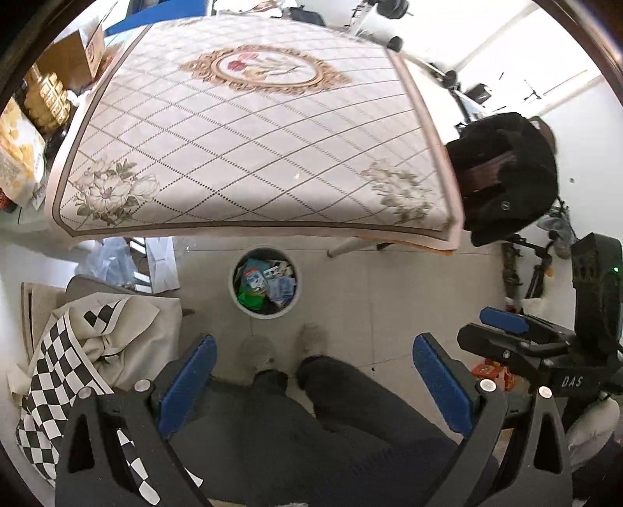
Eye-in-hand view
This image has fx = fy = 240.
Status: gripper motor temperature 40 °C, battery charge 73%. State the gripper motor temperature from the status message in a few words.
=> 40 °C
pixel column 376, row 116 further from lens than pixel column 464, row 155
=> No.
Could you check if pixel column 403, row 272 is closer to the camera than 200 cm?
=> Yes.
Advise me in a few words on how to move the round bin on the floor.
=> Grip its rim, keep it upright
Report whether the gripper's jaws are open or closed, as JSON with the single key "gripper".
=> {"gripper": "open"}
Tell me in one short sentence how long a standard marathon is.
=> A standard marathon is about 42.2 kilometres long.
Report the depth value at pixel column 297, row 366. (Unit: cm) Roughly is fine. Just the number.
=> 102
If you measured from the camera, would pixel column 295, row 65 or the table near column 249, row 129 be closer?
=> table near column 249, row 129
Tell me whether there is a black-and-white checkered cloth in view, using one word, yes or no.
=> Yes
